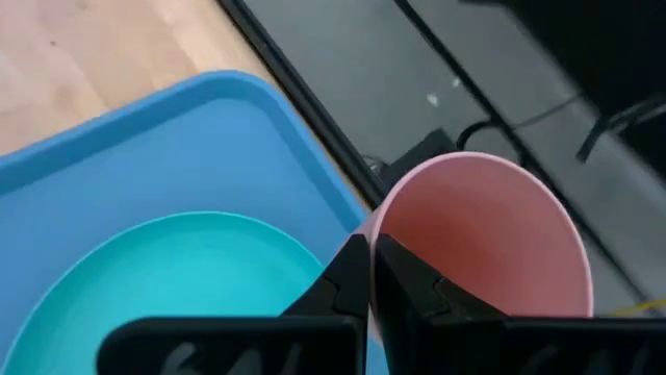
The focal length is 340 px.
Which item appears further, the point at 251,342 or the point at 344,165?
the point at 344,165

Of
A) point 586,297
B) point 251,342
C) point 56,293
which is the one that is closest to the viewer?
point 251,342

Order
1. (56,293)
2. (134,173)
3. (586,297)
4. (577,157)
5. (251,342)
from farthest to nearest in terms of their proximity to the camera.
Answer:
(577,157)
(134,173)
(56,293)
(586,297)
(251,342)

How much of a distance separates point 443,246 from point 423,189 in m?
0.040

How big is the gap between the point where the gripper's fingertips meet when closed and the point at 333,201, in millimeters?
233

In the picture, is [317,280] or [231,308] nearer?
[317,280]

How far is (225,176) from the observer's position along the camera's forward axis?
0.327 meters

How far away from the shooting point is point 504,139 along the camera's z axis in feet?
4.634

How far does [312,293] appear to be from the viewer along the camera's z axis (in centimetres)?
6.7

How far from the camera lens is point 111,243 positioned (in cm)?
26.5

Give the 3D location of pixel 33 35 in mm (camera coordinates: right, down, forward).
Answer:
(-286, -145, 319)

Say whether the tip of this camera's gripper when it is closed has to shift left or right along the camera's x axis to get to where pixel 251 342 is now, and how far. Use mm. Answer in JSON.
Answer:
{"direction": "left", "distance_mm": 19}

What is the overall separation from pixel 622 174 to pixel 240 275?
1926mm

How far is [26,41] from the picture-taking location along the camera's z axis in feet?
1.038

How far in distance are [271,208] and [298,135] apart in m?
0.077

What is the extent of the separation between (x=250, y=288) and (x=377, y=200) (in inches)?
5.72

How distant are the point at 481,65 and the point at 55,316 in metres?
1.614

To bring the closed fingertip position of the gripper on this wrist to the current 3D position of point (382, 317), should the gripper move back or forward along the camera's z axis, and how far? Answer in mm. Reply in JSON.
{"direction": "back", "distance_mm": 23}

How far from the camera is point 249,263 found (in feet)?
0.996

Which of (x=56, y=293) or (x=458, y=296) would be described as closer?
(x=458, y=296)

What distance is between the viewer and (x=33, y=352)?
234 mm

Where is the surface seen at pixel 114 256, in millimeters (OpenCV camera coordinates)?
(-176, 54, 268)

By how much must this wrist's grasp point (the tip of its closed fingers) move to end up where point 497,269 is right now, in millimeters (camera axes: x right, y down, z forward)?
(55, 14, 26)

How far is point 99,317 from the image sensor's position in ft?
0.852

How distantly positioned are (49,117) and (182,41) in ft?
0.472

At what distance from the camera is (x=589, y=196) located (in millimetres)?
1484

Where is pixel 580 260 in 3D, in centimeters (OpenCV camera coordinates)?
(8.0, 2.4, 10.9)
